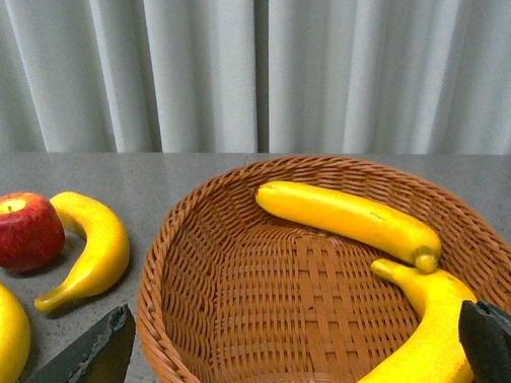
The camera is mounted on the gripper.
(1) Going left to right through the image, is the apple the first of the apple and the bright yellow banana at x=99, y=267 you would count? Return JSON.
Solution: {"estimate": "yes"}
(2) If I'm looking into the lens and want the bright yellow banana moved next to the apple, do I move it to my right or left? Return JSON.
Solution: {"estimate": "right"}
